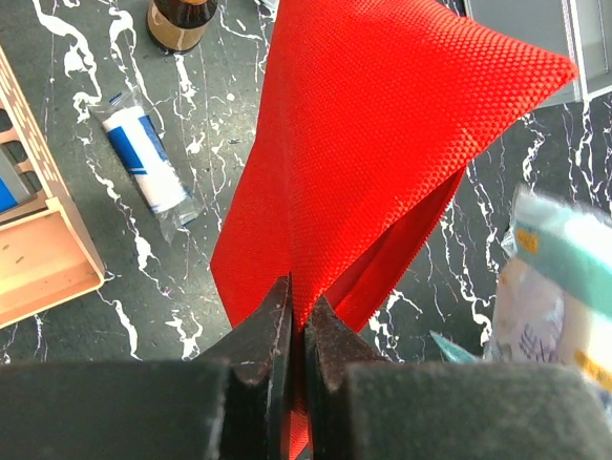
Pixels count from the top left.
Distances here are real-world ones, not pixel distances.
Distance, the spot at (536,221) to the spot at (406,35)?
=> 6.4 cm
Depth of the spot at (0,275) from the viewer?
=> 30.4 cm
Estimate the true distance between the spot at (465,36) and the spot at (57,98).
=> 31.9 cm
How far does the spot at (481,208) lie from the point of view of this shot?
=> 50.7 cm
